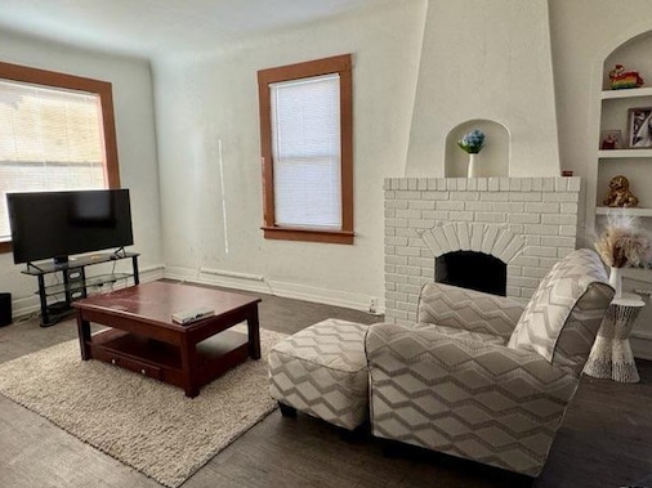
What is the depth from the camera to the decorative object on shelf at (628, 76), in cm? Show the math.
Edges: (607, 78), (642, 78)
Real size across the line of sight ≈ 22.8 cm
Size in pixels = 642 − 607 = 35 px
Focal length ≈ 410 px
Depth = focal length × real size ÷ size in pixels = 410 × 22.8 ÷ 35 = 267.1 cm
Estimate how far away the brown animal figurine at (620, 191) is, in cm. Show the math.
Edges: (602, 201), (639, 201)
Real size across the line of sight ≈ 24.4 cm
Size in pixels = 639 − 602 = 37 px
Depth = focal length × real size ÷ size in pixels = 410 × 24.4 ÷ 37 = 270.4 cm
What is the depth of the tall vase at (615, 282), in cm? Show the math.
Edges: (615, 267), (614, 297)
Real size across the line of sight ≈ 18.4 cm
Size in pixels = √((615 − 614)² + (297 − 267)²) = 30 px
Depth = focal length × real size ÷ size in pixels = 410 × 18.4 ÷ 30 = 251.5 cm
